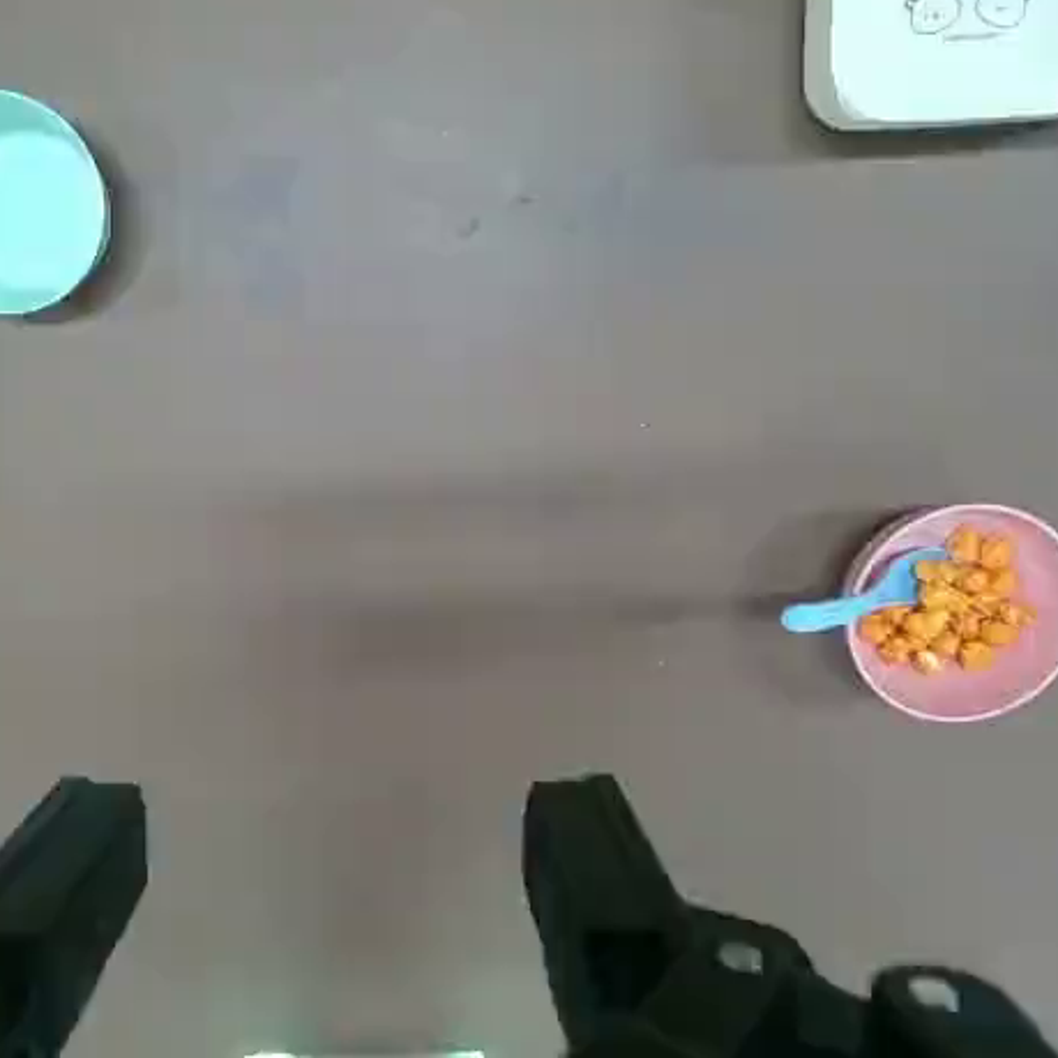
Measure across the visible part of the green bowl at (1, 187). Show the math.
Actual span ≈ 12.3 cm
Edges: (1, 91), (1, 314)
Apparent span = 314 - 91 = 223 px
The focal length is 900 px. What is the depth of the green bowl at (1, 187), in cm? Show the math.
Distance = focal length * actual span / apparent span = 900 * 12.3 / 223 = 49.6 cm
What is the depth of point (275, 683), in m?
0.604
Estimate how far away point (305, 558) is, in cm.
58.5
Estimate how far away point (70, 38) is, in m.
0.520
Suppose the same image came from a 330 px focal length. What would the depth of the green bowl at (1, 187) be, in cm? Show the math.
Distance = focal length * actual span / apparent span = 330 * 12.3 / 223 = 18.2 cm
